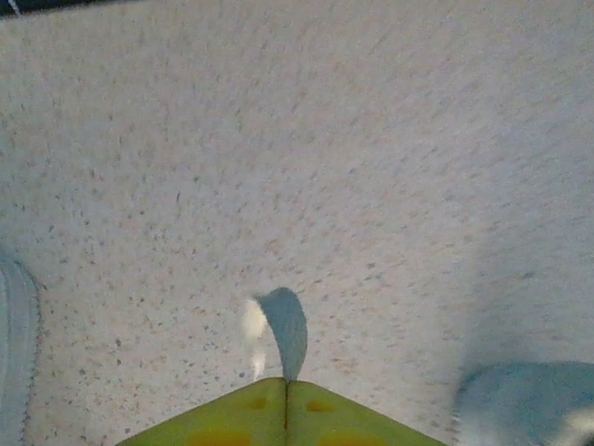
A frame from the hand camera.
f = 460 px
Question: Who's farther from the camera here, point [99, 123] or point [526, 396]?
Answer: point [99, 123]

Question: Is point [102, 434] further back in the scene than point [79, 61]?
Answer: no

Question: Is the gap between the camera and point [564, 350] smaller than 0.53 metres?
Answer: yes

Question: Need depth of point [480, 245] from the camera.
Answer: 0.320 metres

